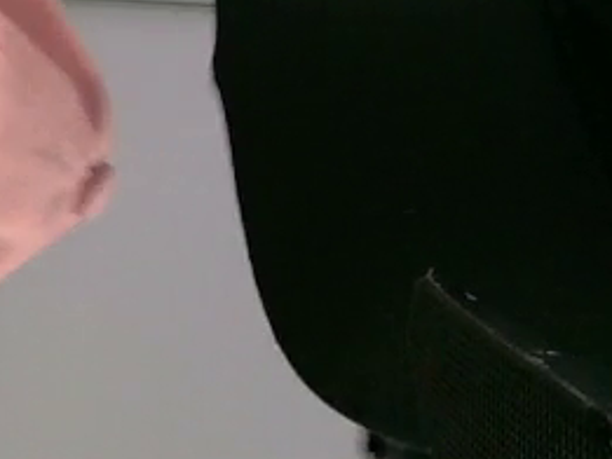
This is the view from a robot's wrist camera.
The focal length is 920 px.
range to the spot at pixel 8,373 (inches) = 35.1
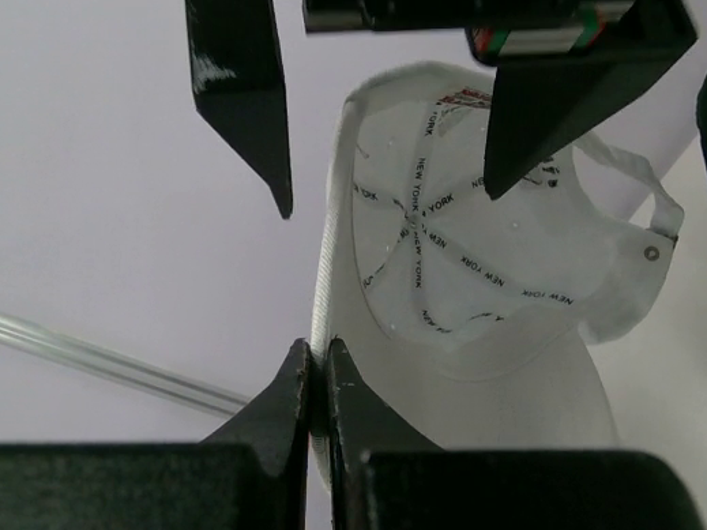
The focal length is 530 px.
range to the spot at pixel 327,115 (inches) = 24.5
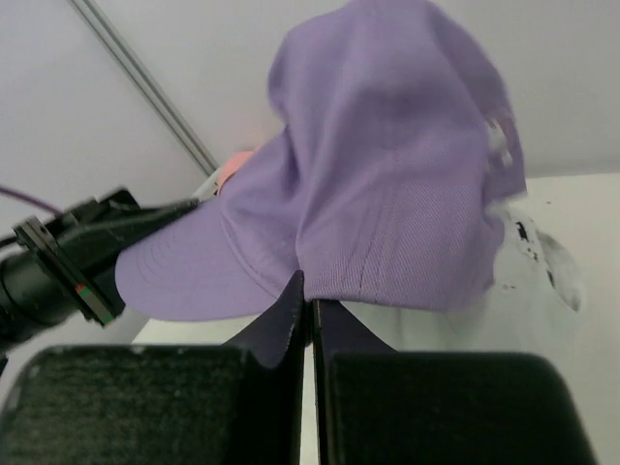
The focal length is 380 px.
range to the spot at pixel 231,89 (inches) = 28.0
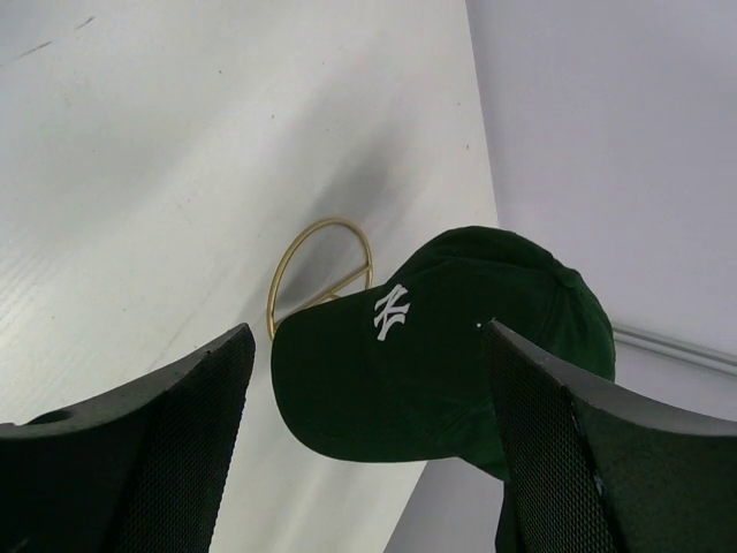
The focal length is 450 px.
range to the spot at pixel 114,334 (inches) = 10.6
